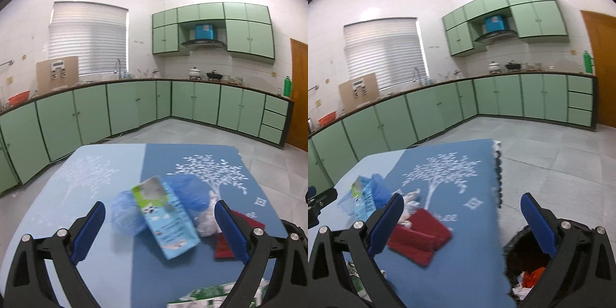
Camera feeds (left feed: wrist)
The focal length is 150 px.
How much extra distance from the camera does the surface at x=165, y=69 have compared with the carton near x=165, y=216? Roughly is fine.
~2.7 m.
What distance separates the blue bag near x=125, y=216 from the camera? Roughly is fine.
~0.2 m.
quick check: the surface at x=62, y=81 or the surface at x=177, y=55 closer to cam?
The surface at x=62, y=81.
How far apart, point to point, are the blue bag near x=125, y=216 and the surface at x=62, y=81? Roughly is fine.
~1.8 m.
